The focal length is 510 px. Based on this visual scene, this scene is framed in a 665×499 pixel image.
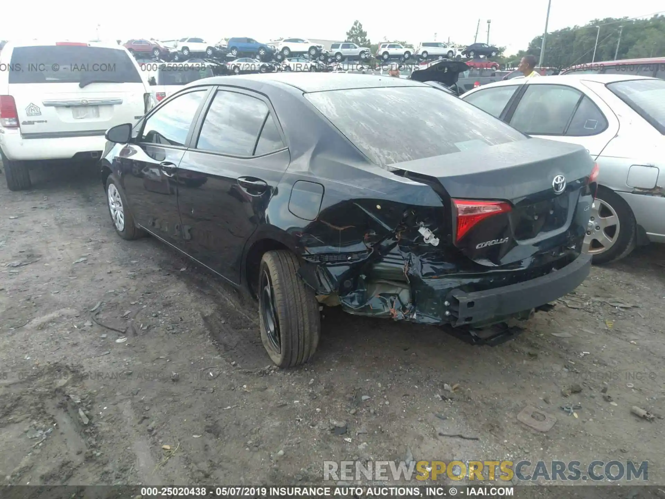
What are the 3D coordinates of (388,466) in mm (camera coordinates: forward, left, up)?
(2365, -262, -1013)

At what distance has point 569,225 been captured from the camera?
288cm

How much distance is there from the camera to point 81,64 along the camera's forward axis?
714 cm

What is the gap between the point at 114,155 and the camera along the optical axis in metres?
5.03

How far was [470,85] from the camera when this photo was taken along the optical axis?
1511cm

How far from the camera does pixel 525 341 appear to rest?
11.0 ft

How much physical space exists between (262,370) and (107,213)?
4225 millimetres

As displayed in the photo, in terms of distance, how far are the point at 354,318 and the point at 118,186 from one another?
2.85 metres

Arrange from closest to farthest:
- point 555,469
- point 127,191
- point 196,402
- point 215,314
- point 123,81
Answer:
point 555,469, point 196,402, point 215,314, point 127,191, point 123,81

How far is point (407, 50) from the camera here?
36.4 meters

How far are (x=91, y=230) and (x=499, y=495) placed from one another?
510cm

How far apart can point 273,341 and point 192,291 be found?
4.40ft

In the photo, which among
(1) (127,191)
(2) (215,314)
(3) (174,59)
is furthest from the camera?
(3) (174,59)

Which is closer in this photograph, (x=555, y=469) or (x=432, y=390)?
(x=555, y=469)

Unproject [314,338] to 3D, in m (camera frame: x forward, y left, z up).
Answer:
(2.98, 0.11, -0.52)

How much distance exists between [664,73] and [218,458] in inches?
278

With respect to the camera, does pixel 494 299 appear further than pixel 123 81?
No

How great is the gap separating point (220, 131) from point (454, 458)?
100 inches

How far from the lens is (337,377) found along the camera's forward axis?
302 centimetres

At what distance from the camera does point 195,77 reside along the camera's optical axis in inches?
546

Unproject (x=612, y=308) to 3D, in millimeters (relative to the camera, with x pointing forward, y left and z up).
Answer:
(3811, -2110, -442)

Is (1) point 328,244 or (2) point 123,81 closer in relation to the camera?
(1) point 328,244

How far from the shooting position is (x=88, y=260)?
193 inches
